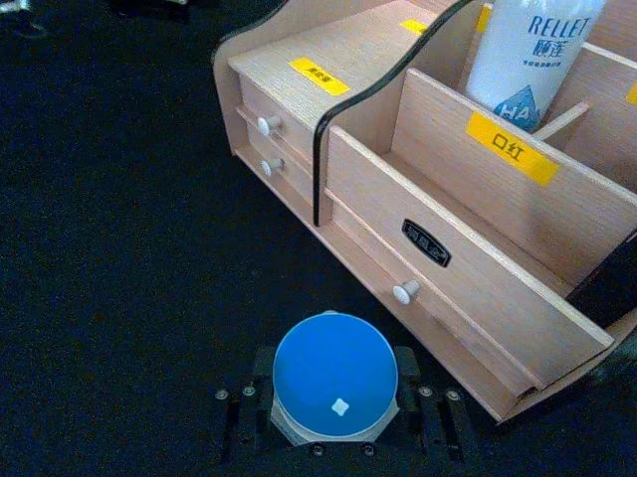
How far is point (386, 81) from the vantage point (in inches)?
8.69

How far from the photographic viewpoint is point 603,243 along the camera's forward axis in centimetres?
17.8

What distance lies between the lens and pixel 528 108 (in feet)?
0.64

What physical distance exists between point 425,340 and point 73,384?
200 millimetres

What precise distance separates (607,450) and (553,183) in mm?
140

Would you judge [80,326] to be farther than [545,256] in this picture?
Yes

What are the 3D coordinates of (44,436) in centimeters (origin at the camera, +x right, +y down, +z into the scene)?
(-14.1, 10.3, 20.1)

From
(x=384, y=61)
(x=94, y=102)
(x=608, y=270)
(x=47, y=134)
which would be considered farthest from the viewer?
(x=94, y=102)

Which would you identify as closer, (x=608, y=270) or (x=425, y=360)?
(x=608, y=270)

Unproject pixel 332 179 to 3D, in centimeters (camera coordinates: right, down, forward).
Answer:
(1.0, -3.6, 23.8)

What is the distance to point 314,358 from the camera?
0.15 metres

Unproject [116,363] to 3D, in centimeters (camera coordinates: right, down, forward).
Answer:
(-11.5, 7.2, 22.4)

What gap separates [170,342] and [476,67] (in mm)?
229

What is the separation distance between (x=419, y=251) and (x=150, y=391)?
16.5 centimetres

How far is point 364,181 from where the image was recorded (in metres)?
0.21

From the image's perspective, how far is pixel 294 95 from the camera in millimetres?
243

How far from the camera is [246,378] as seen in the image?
0.721 ft

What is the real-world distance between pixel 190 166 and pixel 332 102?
0.14m

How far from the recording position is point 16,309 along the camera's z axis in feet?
0.80

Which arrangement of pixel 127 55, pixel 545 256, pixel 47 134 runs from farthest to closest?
pixel 127 55
pixel 47 134
pixel 545 256

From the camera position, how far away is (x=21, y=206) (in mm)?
295

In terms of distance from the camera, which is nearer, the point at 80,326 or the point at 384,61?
the point at 80,326

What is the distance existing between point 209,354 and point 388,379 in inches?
4.68
